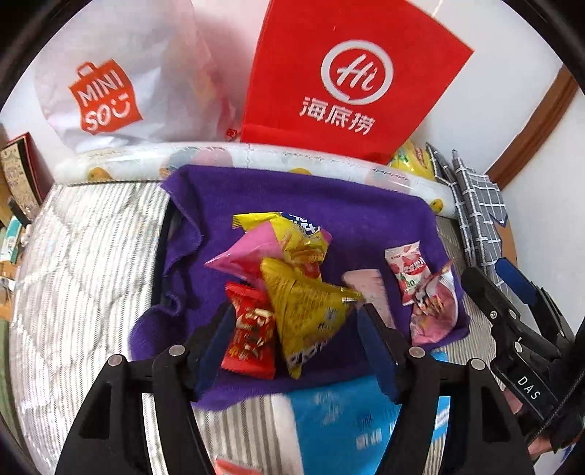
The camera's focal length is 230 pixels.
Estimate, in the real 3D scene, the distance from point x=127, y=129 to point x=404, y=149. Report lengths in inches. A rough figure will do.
~17 in
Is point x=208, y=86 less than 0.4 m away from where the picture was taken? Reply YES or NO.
YES
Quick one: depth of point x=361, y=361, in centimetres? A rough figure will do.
~19 cm
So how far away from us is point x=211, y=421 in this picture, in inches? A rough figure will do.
~5 in
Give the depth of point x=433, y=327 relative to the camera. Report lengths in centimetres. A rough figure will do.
~19 cm
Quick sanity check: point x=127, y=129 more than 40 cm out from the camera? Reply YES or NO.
NO
